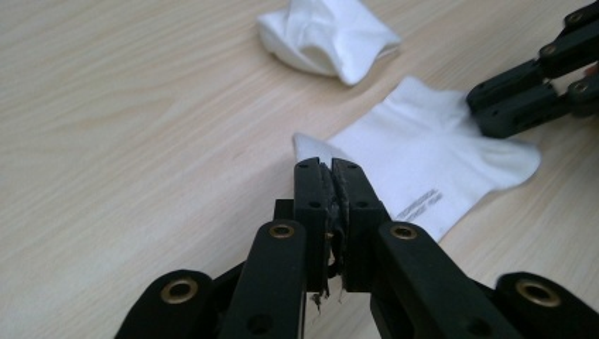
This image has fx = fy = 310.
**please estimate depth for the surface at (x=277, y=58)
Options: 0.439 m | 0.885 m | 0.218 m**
0.218 m

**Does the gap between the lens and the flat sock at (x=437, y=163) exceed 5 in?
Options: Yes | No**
Yes

